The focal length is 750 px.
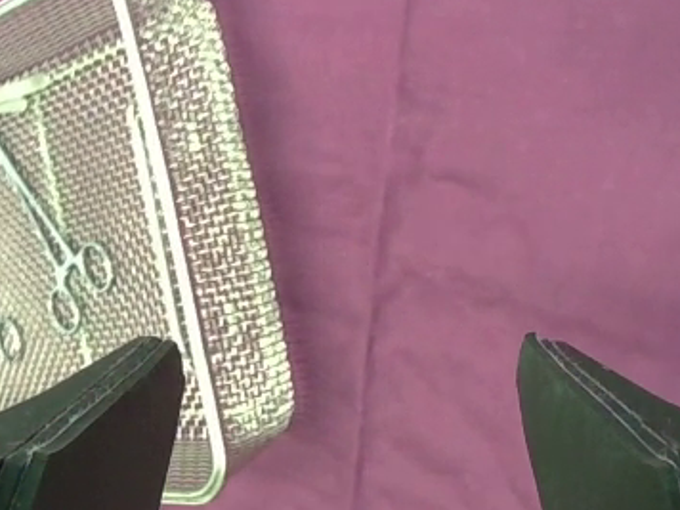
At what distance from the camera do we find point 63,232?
0.467m

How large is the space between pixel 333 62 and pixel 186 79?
0.067 metres

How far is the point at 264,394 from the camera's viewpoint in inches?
13.98

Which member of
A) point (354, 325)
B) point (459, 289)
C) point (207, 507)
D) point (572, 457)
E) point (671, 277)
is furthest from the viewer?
point (207, 507)

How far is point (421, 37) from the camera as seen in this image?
315mm

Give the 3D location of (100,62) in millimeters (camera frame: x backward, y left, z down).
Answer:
(-427, 136, -110)

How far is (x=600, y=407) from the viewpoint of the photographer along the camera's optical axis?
0.102 metres

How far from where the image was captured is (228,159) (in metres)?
0.358

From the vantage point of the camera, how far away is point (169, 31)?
1.108 feet

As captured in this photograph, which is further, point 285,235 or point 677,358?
point 285,235

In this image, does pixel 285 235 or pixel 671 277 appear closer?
pixel 671 277

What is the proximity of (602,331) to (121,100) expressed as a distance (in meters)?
0.284

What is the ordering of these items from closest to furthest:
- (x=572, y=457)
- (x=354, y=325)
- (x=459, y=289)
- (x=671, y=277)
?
(x=572, y=457) → (x=671, y=277) → (x=459, y=289) → (x=354, y=325)

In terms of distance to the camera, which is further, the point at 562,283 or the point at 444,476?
the point at 444,476

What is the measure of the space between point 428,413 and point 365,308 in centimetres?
5.5

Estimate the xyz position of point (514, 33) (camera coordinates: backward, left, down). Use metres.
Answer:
(-0.293, -0.068, -0.087)

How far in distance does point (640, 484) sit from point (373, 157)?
26.0 centimetres

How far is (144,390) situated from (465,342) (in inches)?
8.50

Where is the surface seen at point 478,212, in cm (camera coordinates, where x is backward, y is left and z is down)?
(-31.2, -5.7, -1.7)

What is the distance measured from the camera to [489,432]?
32.3 centimetres

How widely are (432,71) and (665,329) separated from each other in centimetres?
13.8

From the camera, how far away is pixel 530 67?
11.46 inches

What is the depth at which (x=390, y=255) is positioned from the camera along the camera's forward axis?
33.9 cm
